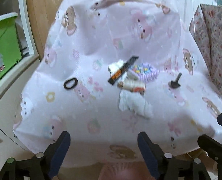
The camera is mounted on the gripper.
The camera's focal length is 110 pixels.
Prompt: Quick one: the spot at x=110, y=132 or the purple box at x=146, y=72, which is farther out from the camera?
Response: the purple box at x=146, y=72

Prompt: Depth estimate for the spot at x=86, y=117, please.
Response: about 19.1 cm

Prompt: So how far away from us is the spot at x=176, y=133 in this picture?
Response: about 15.8 cm

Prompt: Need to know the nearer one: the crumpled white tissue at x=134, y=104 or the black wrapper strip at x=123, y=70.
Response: the crumpled white tissue

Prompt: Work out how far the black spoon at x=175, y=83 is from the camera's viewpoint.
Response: about 26.3 cm

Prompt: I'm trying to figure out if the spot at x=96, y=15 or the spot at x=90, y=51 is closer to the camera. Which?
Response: the spot at x=96, y=15

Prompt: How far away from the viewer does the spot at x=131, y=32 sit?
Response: about 25.3 cm

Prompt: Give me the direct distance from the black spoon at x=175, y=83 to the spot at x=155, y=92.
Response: about 7.7 cm

